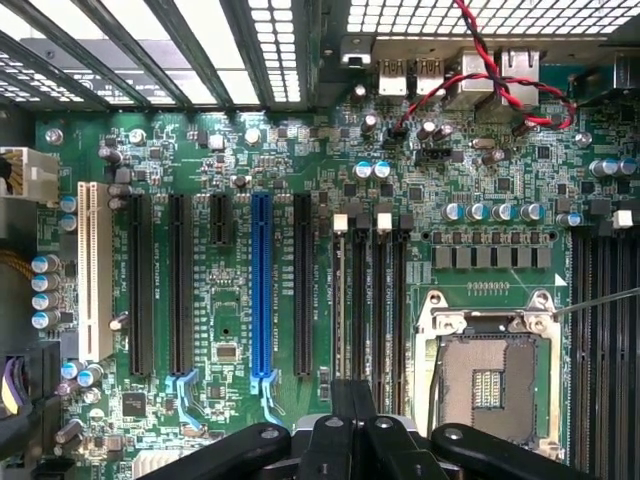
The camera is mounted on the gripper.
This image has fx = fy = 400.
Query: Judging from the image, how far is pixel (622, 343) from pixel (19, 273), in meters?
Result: 0.309 m.
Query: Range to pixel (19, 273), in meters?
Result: 0.193 m.
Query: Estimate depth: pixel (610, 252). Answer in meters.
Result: 0.202 m.
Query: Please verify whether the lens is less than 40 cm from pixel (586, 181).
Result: Yes.
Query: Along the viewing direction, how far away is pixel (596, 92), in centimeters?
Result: 18.9 cm.
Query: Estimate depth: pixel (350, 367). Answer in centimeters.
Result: 20.2 cm.
